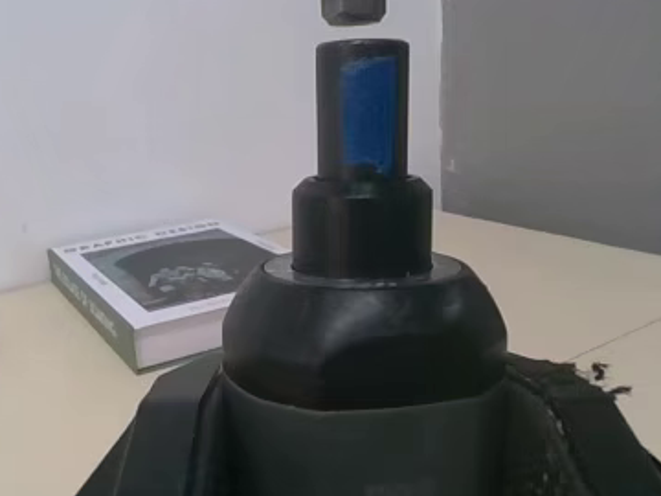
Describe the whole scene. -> A dark cylindrical device with a narrower upright section fills the middle and bottom of the view. Behind it to the left, a thick book with a picture on its cover lies on a light beige surface. The background is a pale wall on the left and a grey one on the right.
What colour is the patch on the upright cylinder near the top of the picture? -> The patch is blue.
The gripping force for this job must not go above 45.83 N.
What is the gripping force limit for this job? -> 45.83 N
i need the depth for the spot at pixel (362,474)
(Unit: inches) Leave out the unit. -> 2.9
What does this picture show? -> It shows a black, stepped cylindrical tool or fitting in the foreground, with a thick book lying on a pale surface behind it.
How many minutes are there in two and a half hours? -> 150 minutes
